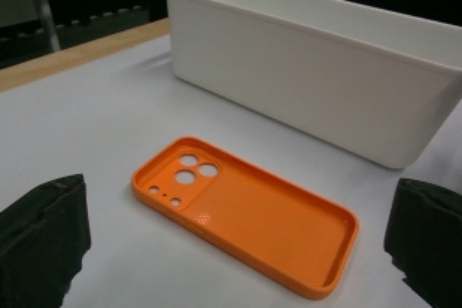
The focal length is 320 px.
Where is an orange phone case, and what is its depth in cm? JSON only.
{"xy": [286, 231], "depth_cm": 22.1}
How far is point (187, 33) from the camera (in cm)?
32.3
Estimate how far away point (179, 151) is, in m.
0.27
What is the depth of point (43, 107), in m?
0.32
